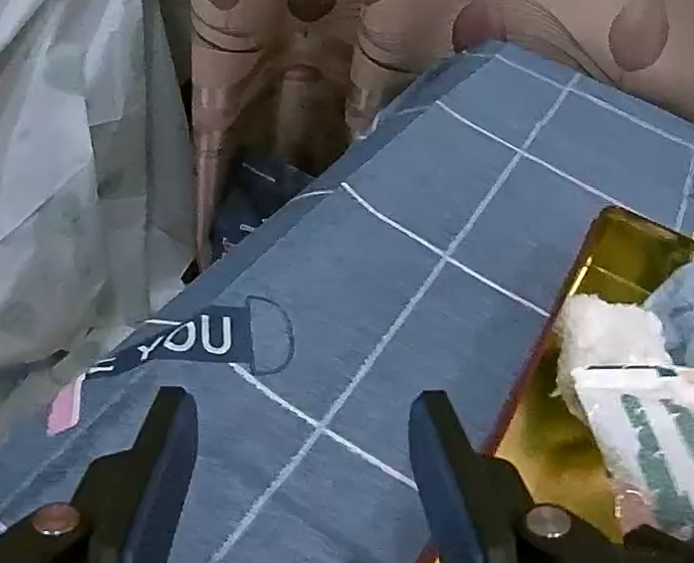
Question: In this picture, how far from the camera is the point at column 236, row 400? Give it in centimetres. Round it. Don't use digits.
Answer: twenty-six centimetres

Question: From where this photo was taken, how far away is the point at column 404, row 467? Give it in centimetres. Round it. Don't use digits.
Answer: twenty-five centimetres

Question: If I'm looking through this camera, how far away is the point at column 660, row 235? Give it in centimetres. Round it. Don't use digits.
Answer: thirty centimetres

